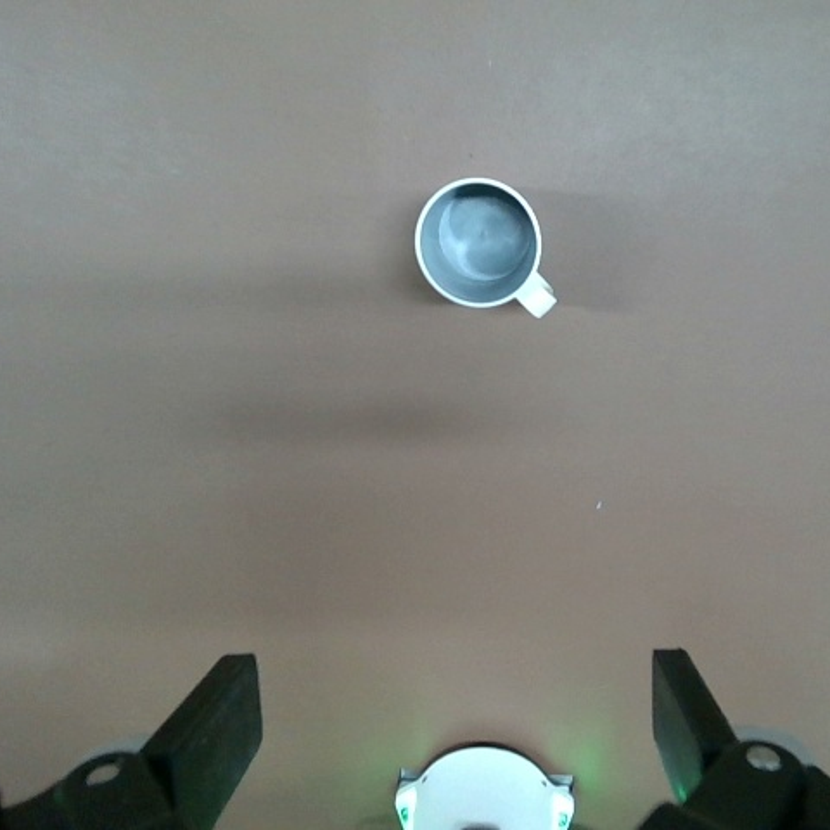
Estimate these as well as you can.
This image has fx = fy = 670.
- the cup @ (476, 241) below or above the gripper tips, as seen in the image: Above.
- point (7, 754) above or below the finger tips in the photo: Below.
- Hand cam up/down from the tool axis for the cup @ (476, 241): Up.
